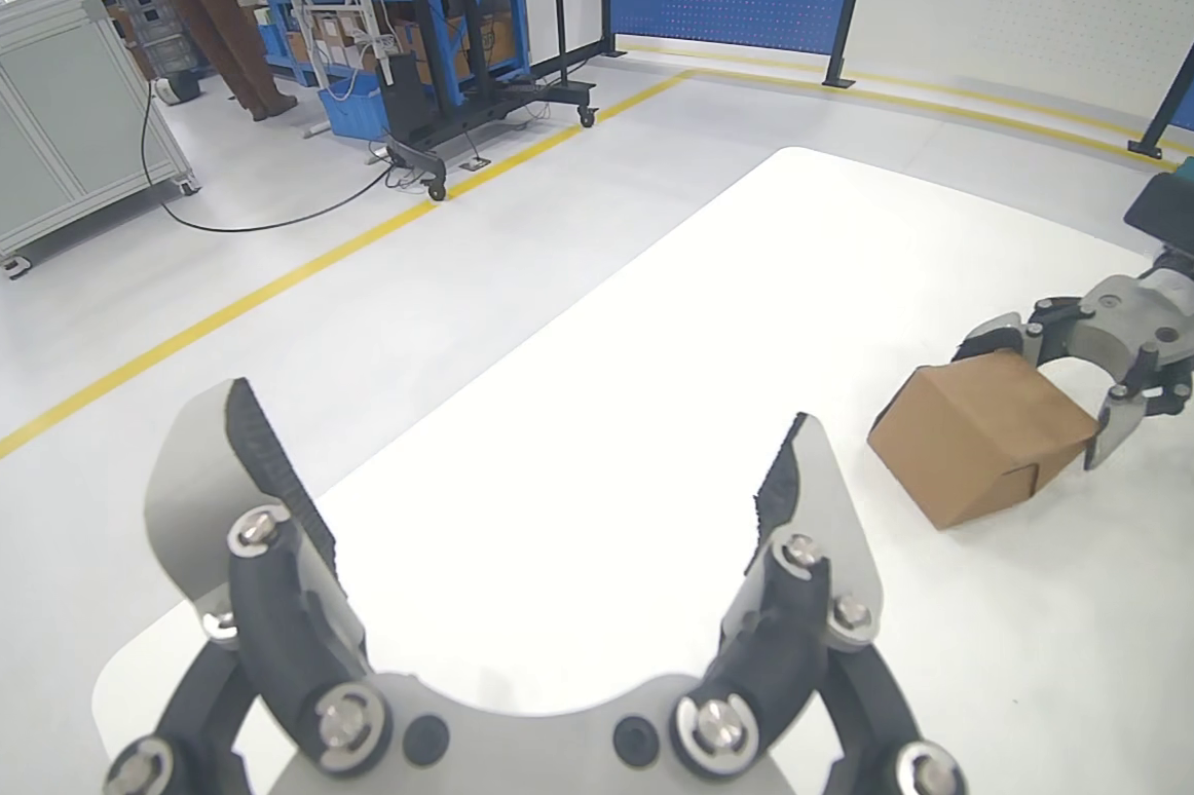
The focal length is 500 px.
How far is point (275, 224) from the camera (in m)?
2.097
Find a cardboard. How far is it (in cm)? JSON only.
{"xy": [972, 437], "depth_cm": 28.5}
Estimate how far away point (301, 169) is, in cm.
249.2
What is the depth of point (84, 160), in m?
2.125
